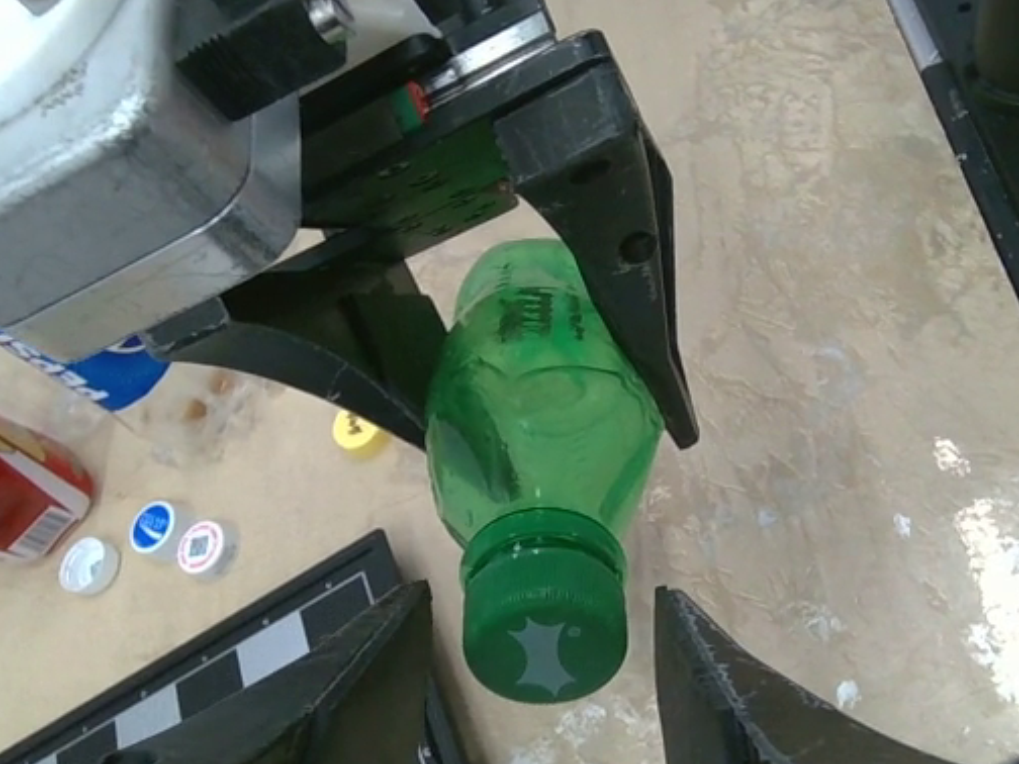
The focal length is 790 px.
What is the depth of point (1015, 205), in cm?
33.9
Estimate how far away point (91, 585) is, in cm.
42.6
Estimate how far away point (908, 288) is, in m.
0.350
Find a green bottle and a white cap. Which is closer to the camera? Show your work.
Green bottle: at (540, 415), depth ≈ 16.7 cm
White cap: at (91, 564), depth ≈ 43.3 cm
Depths: 16.7 < 43.3
Closer to the camera: green bottle
